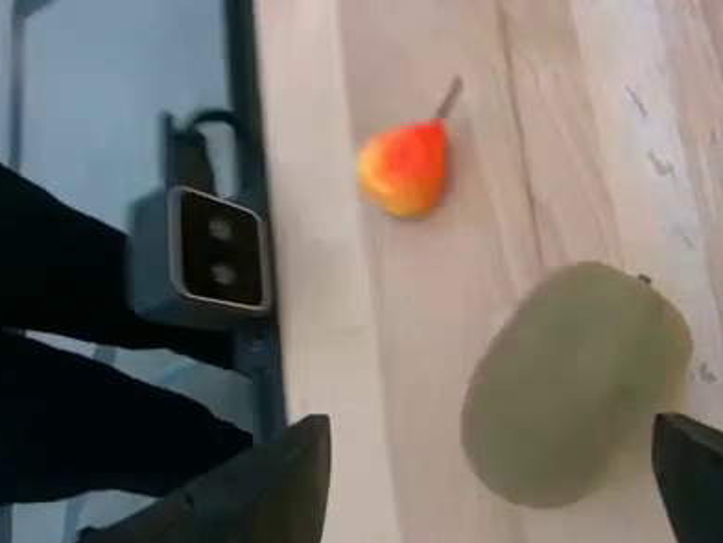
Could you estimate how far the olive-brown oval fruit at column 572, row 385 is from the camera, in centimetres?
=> About 14.8 centimetres
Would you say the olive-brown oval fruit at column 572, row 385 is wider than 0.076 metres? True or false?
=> False
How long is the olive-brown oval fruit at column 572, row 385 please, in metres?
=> About 0.069 metres
